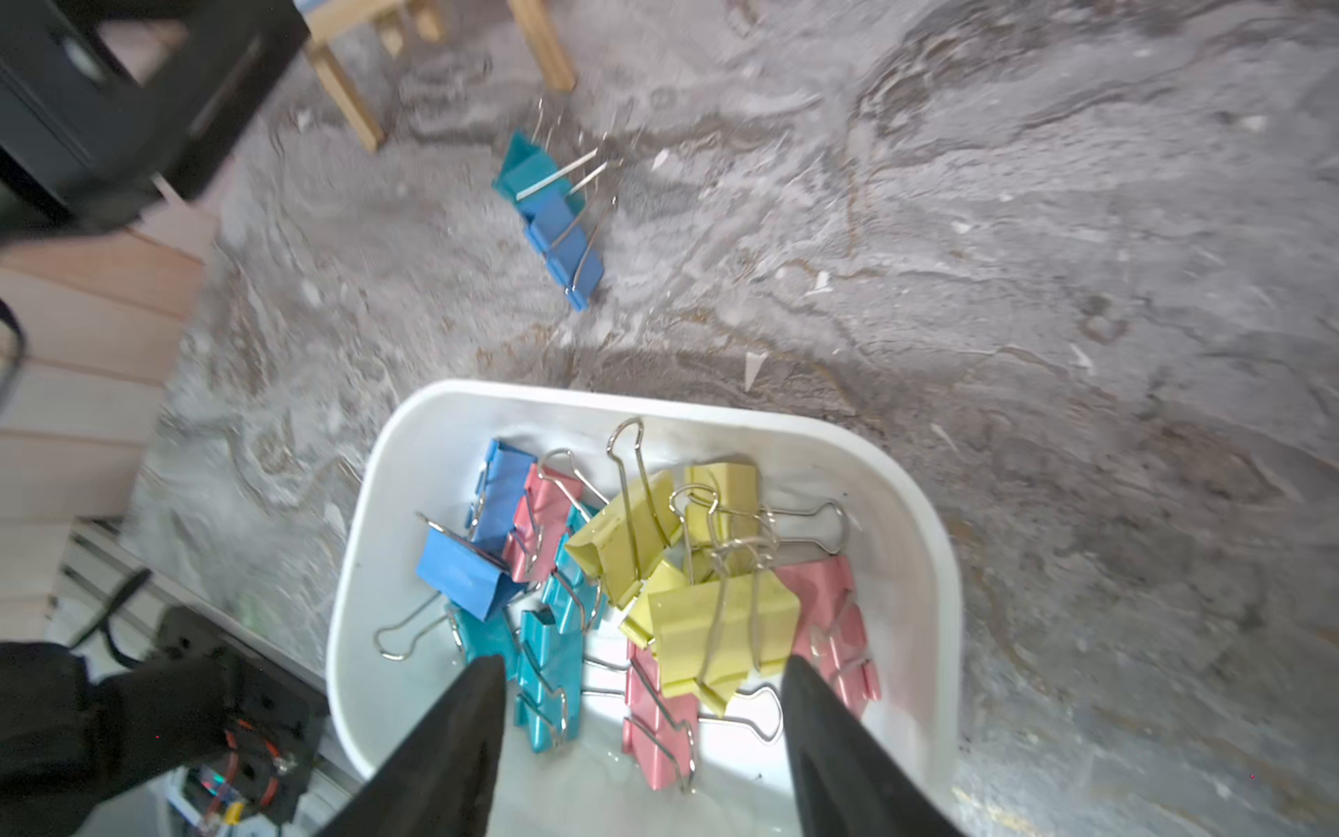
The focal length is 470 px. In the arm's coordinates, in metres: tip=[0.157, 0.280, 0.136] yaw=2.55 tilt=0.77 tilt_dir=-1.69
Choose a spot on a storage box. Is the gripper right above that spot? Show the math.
Storage box: pixel (392, 450)
Spot straight below the gripper: (735, 613)
Offset right in the picture ≈ -0.165 m
Offset up in the picture ≈ 0.059 m
Picture right, in the arm's axes = (cos(yaw), sin(yaw)) = (cos(2.55), sin(2.55)) = (-0.830, 0.558)
Picture up, in the arm's axes = (-sin(yaw), cos(yaw)) = (-0.558, -0.830)
Move = offset right × picture right + offset up × picture up = -0.165 × (-0.830, 0.558) + 0.059 × (-0.558, -0.830) = (0.104, -0.141) m
Target = tip + move = (0.157, 0.280) + (0.104, -0.141) = (0.261, 0.139) m
Length of the move = √(0.104² + (-0.141)²) = 0.175 m
Lined up (within 0.02 m)? 0.175 ≥ 0.02, so no
